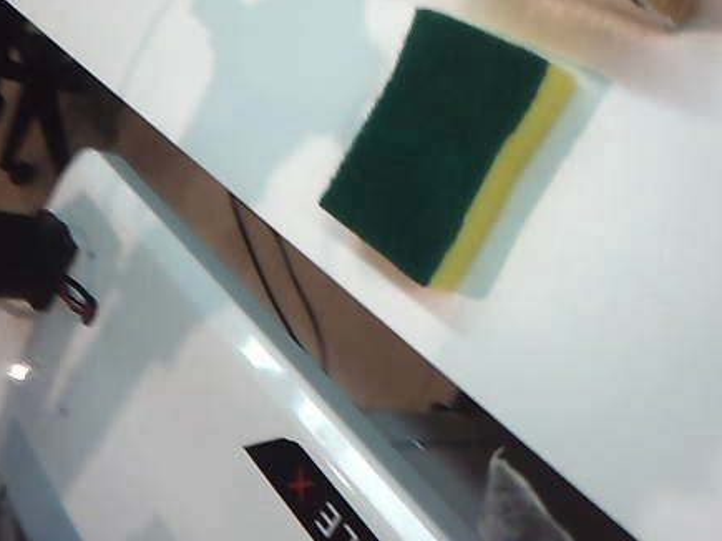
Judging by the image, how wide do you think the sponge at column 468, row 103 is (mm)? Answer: 69
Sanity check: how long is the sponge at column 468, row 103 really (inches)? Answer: 3.9
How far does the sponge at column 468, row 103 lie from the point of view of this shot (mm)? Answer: 302
